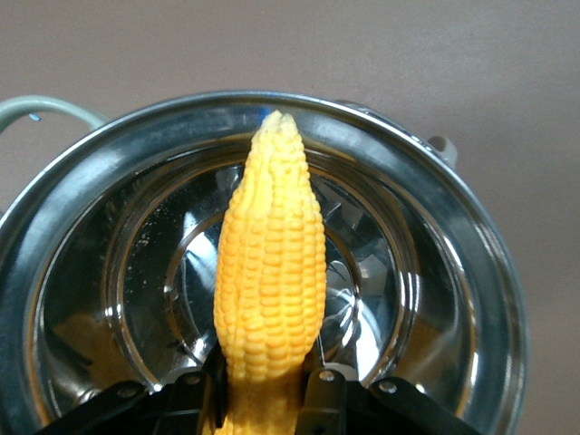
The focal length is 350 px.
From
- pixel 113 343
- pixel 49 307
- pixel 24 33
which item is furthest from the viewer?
pixel 24 33

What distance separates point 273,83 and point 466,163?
6.09 inches

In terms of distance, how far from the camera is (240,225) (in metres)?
0.133

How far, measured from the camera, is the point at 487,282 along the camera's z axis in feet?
0.489

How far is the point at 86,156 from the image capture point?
128 mm

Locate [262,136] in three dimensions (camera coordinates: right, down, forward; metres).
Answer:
(-0.011, -0.031, 0.133)

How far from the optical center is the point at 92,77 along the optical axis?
24.6 centimetres

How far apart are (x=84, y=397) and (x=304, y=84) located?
23.5 centimetres

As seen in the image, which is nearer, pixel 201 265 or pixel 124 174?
pixel 124 174

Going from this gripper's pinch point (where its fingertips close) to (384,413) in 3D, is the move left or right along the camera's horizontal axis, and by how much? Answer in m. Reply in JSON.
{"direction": "right", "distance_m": 0.038}

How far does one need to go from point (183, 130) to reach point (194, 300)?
0.144 meters

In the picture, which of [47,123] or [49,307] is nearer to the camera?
[49,307]

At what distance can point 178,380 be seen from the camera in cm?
11.6

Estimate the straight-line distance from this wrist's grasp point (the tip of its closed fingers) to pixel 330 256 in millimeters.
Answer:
90

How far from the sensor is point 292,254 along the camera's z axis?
13.3 centimetres

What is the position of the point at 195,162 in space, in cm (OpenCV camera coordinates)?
(-4.9, -2.9, 17.8)

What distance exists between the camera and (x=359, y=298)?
0.238 metres

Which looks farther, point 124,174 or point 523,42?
point 523,42

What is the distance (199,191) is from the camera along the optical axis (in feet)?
0.703

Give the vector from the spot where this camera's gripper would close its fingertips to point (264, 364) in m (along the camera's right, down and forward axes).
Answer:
(0.000, -0.003, -0.029)

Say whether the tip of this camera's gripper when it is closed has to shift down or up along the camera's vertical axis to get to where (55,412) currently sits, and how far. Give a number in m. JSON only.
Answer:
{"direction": "down", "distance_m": 0.038}

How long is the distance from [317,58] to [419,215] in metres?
0.146

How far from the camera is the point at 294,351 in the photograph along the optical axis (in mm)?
138

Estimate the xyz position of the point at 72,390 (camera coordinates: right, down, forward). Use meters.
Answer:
(-0.117, 0.091, 0.185)

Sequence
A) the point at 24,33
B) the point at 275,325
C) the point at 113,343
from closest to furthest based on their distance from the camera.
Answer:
the point at 275,325
the point at 113,343
the point at 24,33

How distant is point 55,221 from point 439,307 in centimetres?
19.1

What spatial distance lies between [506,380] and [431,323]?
0.156ft
